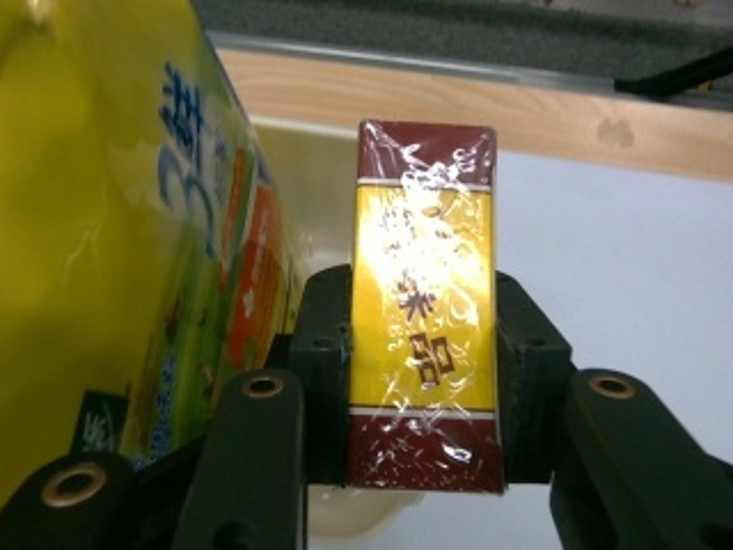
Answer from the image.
### i need the depth for the spot at (x=715, y=383)
A: 246 millimeters B: 126 millimeters
A

### What's the range from the camera to the spot at (x=273, y=434)?
A: 96 millimeters B: 62 millimeters
B

### How much extra distance from the camera does the spot at (x=461, y=33) have compared with the spot at (x=470, y=443)?
A: 1092 millimeters B: 2152 millimeters C: 554 millimeters D: 4239 millimeters
A

### The spot at (x=692, y=278) is how far from the camera?
A: 168 millimeters B: 268 millimeters
B

